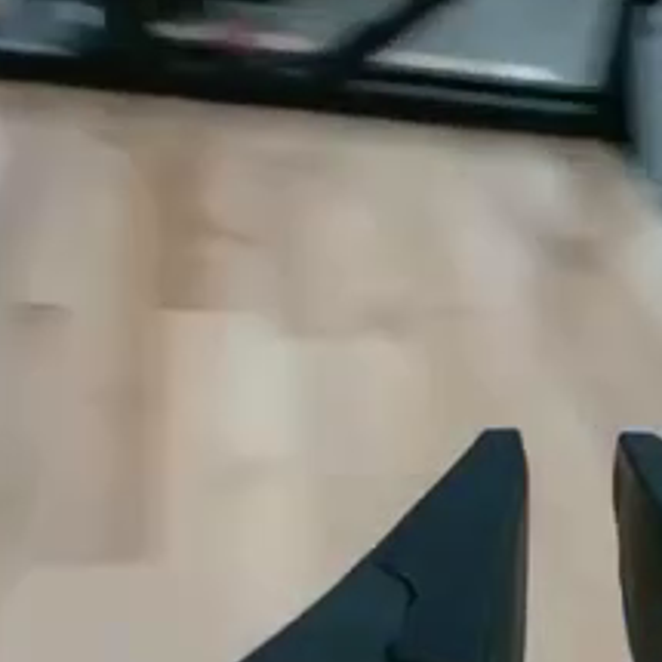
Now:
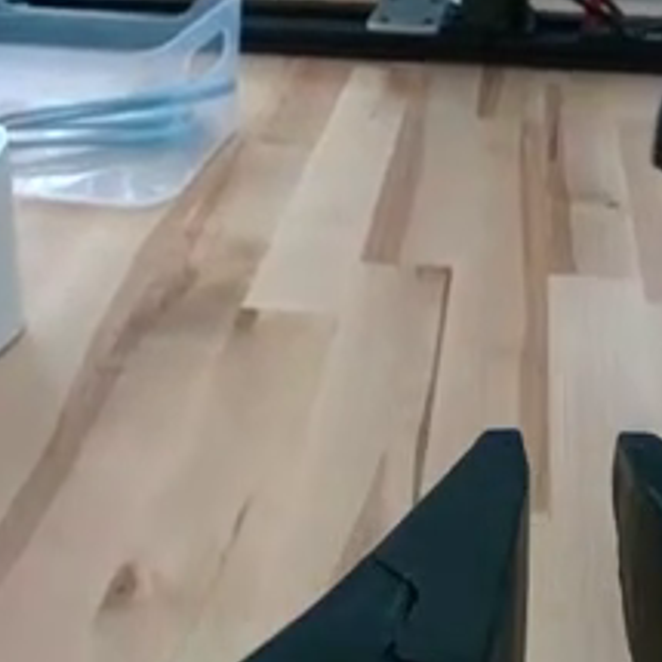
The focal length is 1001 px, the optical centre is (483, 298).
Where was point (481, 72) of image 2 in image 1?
[101, 97]
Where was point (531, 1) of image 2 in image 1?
[159, 27]
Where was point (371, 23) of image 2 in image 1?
out of view
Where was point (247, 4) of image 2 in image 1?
out of view
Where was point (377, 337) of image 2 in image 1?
out of view
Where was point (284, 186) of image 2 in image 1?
out of view
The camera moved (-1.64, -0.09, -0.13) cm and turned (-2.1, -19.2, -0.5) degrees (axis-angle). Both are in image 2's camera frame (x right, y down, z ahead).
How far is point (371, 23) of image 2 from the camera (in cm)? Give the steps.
In image 1: out of view, so can't triangulate
Estimated depth: about 69.8 cm
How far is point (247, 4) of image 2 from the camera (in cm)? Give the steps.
In image 1: out of view, so can't triangulate
Estimated depth: about 73.0 cm
